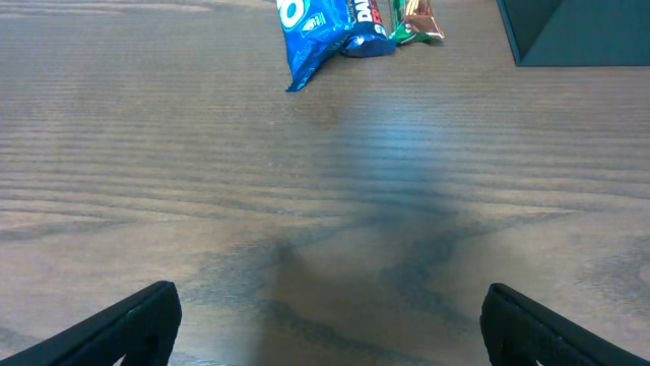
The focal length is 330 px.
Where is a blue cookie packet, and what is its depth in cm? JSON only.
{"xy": [317, 20], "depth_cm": 19.6}
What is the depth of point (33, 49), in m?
0.254
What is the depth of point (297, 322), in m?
0.164
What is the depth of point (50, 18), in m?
0.269
